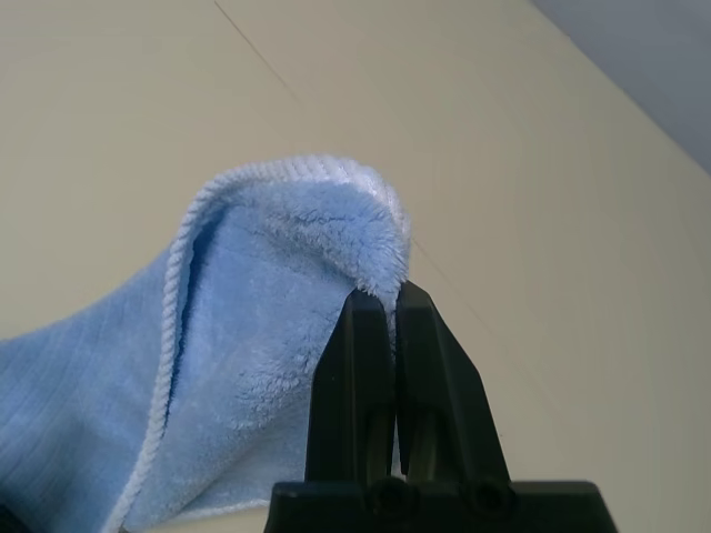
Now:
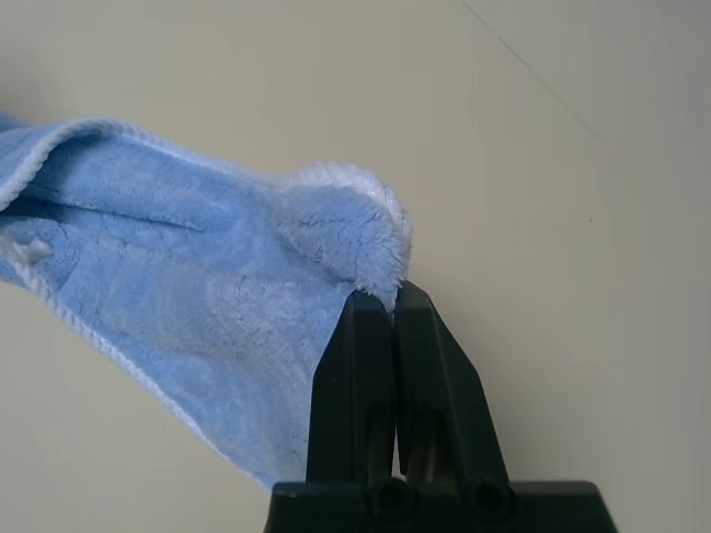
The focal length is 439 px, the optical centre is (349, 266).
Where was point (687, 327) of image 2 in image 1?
out of view
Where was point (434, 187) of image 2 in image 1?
hidden
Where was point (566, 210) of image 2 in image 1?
hidden
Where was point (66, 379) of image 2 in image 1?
out of view
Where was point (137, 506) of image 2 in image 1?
out of view
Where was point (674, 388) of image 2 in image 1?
out of view
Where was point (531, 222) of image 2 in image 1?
hidden
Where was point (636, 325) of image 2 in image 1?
out of view
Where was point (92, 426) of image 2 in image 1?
out of view
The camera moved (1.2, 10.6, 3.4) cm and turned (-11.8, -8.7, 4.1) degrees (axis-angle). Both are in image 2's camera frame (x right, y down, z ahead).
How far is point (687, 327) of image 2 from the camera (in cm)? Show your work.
Same point in image 1: out of view, so can't triangulate
Depth by eye ≈ 34.3 cm
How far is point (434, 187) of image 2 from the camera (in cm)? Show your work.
Same point in image 1: hidden, so can't triangulate
Depth by eye ≈ 32.7 cm
